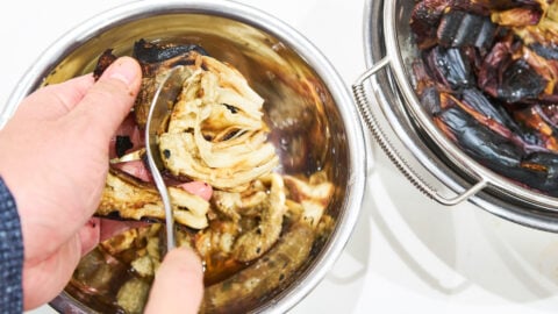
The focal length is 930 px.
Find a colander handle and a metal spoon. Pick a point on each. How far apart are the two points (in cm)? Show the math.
Colander handle: at (394, 151), depth: about 60.2 cm
Metal spoon: at (152, 141), depth: about 64.1 cm
Offset across the image: about 16.1 cm
Depth offset = 64.1 - 60.2 = 3.9 cm
Distance = sqrt(offset across the image^2 + depth offset^2) = sqrt(16.1^2 + 3.9^2) = 16.6 cm
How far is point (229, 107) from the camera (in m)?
0.681
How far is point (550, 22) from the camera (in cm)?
66.9
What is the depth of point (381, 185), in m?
0.723
